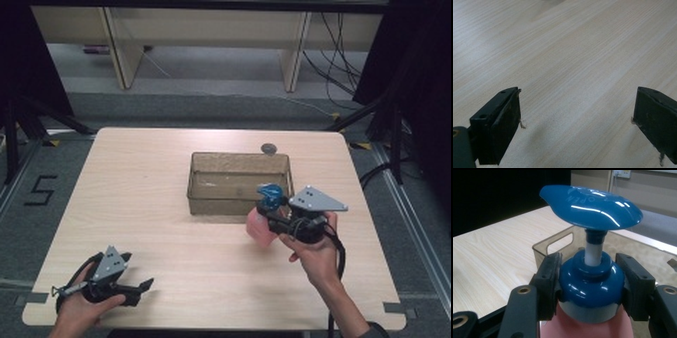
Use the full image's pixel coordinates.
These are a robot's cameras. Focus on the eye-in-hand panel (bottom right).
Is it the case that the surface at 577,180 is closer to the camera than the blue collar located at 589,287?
No.
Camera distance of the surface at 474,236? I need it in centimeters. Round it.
48cm.
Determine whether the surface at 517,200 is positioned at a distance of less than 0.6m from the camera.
No.
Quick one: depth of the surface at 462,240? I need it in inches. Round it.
18in.
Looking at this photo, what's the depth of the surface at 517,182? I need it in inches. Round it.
47in.
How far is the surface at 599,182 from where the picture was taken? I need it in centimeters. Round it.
158cm.
